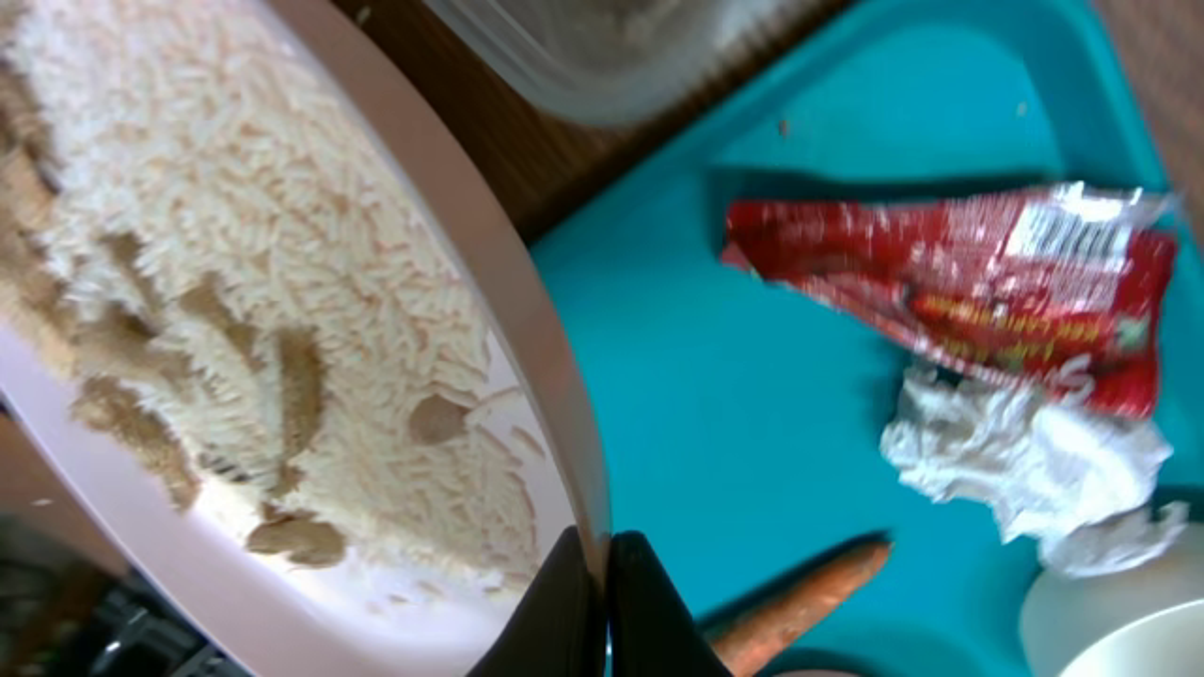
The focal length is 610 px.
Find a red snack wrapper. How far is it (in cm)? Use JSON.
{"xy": [1009, 281], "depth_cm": 19.8}
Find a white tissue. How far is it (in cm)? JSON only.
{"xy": [1060, 463], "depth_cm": 19.7}
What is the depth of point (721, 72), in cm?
18.9
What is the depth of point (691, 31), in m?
0.185
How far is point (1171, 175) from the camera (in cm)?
19.2
